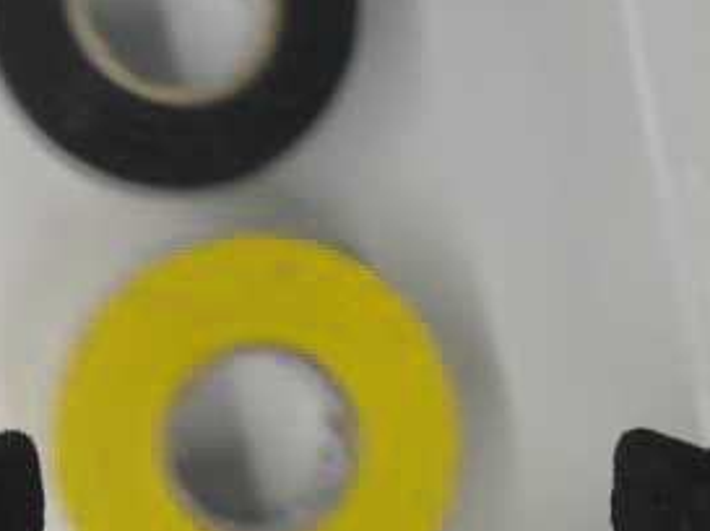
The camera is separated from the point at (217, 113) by 0.301 metres.
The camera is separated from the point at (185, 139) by 0.299 metres.
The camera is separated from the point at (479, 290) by 0.331 metres.
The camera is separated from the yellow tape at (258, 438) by 0.316 metres.
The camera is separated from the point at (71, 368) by 0.294 metres.
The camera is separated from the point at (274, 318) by 0.302 metres.
